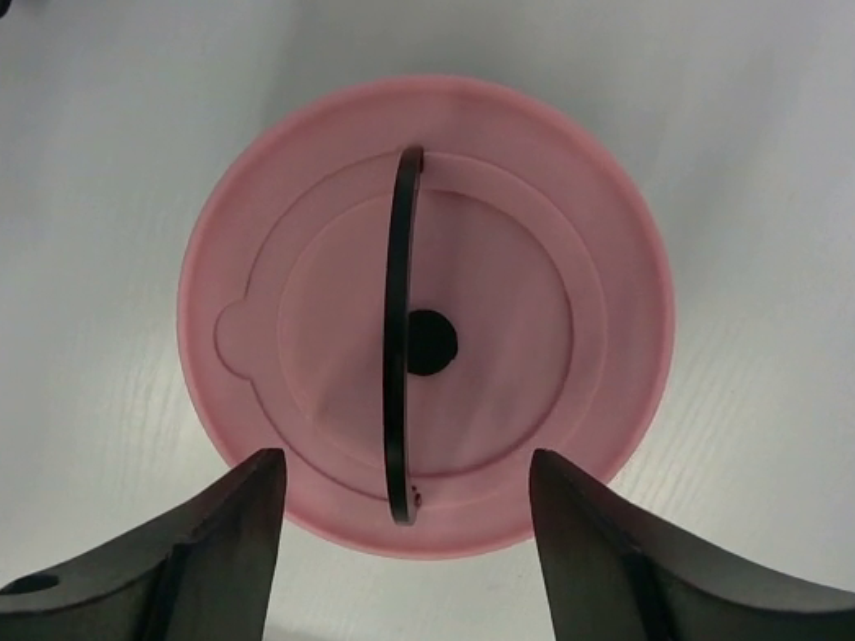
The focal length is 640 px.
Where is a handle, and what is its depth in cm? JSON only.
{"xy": [412, 159], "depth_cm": 13.9}
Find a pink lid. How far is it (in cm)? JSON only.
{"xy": [540, 257], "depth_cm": 15.1}
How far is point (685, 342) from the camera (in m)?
0.230
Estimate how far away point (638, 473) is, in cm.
24.7
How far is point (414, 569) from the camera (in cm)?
26.4
